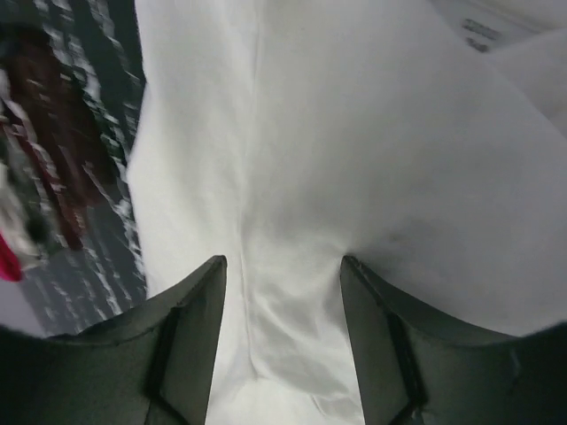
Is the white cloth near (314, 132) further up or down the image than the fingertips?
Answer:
In the image, the white cloth near (314, 132) appears further up.
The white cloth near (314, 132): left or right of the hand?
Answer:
Right, no doubt.
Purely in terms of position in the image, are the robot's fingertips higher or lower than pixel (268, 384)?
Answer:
In the image, the robot's fingertips appear higher than pixel (268, 384).
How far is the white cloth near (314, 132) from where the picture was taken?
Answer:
I'd estimate 5.2 in.
